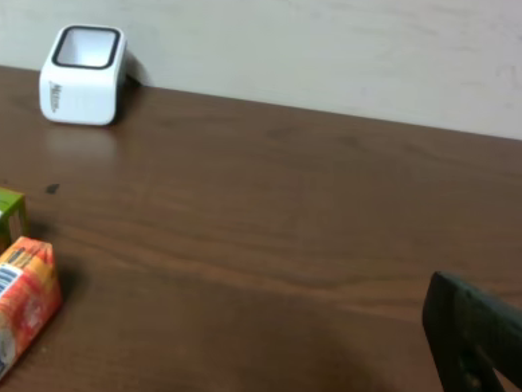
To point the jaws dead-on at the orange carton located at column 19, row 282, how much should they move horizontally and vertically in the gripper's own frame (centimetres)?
left 10.0 and down 9.2

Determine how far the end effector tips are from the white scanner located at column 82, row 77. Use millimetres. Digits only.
429

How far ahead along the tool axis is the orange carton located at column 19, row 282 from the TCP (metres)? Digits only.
0.116

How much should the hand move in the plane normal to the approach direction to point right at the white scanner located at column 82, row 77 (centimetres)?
left 13.2 and down 5.1

